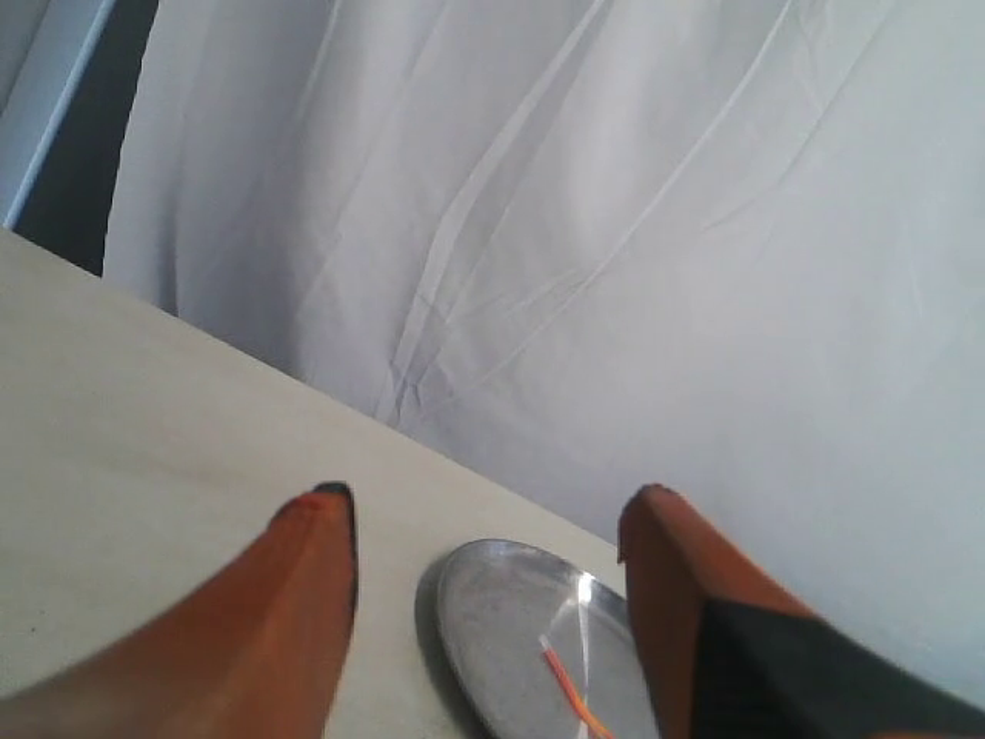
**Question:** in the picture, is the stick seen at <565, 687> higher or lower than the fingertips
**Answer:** The stick seen at <565, 687> is lower in the picture.

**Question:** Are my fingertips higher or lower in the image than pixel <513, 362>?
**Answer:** The fingertips are lower in the image.

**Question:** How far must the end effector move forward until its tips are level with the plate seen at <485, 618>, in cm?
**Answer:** In the pointing direction, the distance still to close between the jaws and the plate seen at <485, 618> is 29.9 cm.

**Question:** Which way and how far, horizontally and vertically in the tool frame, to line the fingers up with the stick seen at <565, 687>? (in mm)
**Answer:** To line the gripper up with the stick seen at <565, 687> in its own frame, it should move 46 mm right and 307 mm down.

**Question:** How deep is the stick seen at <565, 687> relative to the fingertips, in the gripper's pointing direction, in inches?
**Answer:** Depth-wise, along the approach, the stick seen at <565, 687> lies in front of the fingers by 10.8 in.

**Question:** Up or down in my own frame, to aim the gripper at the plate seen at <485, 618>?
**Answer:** In the gripper's frame, pointing straight at the plate seen at <485, 618> requires the gripper to move down.

